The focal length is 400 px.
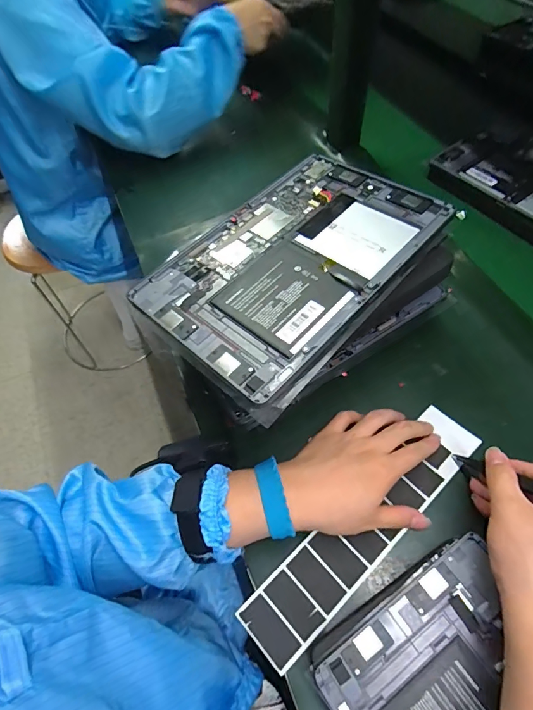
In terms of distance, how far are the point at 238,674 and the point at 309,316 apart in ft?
0.956

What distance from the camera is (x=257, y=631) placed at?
1.083 feet

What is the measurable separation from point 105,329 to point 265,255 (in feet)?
3.814

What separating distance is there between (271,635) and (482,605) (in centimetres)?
16.6

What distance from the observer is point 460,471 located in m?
0.378

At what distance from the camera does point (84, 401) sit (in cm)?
128.8

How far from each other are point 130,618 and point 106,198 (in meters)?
0.855

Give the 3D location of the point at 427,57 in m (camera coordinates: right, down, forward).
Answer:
(0.326, -0.603, 0.814)

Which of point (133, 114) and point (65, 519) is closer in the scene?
point (65, 519)

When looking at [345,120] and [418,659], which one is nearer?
[418,659]

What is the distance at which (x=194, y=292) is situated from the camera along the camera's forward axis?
0.345 m

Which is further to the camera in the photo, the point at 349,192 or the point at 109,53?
the point at 109,53

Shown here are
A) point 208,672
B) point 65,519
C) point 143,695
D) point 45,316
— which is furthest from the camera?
point 45,316

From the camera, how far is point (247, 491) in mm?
324

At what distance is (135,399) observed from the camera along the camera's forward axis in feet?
4.241

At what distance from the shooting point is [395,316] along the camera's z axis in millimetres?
410

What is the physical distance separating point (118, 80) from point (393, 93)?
557 millimetres

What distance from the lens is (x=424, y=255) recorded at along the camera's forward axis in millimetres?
338

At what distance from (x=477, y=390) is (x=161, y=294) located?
0.332 metres

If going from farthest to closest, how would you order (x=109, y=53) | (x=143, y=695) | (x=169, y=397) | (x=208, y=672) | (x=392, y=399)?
(x=169, y=397)
(x=109, y=53)
(x=392, y=399)
(x=208, y=672)
(x=143, y=695)

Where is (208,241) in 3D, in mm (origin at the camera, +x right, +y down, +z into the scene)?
(-55, -107, 379)

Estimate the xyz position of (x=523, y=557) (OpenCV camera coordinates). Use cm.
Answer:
(17.0, 13.4, 26.6)

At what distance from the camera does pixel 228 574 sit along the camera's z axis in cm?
46.9
